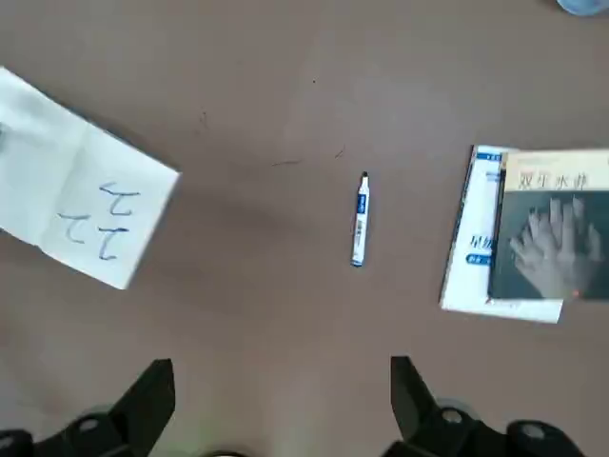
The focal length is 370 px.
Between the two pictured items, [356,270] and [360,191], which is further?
[356,270]

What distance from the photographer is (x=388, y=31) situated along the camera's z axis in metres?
0.465

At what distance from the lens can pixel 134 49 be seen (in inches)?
19.15

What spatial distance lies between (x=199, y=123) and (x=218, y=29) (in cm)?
12.3

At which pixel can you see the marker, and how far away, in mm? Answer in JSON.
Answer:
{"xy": [360, 231], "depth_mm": 523}

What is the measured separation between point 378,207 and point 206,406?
0.444 m

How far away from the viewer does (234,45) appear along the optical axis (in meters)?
0.479

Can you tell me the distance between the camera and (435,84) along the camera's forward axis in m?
0.478

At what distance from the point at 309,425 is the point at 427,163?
470 millimetres

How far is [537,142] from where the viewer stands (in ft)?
1.603

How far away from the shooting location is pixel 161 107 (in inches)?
19.84

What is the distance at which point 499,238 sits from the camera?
501 mm

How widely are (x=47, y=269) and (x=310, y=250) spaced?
1.374ft

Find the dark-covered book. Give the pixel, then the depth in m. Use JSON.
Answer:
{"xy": [558, 239], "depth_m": 0.493}

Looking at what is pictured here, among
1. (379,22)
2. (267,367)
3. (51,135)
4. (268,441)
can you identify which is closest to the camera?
(379,22)

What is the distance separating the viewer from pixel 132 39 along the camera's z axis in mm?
483

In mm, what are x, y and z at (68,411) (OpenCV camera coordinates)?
(-419, 322, 647)

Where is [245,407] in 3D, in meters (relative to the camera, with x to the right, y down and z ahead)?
(-0.103, 0.303, 0.624)

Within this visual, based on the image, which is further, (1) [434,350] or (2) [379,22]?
(1) [434,350]
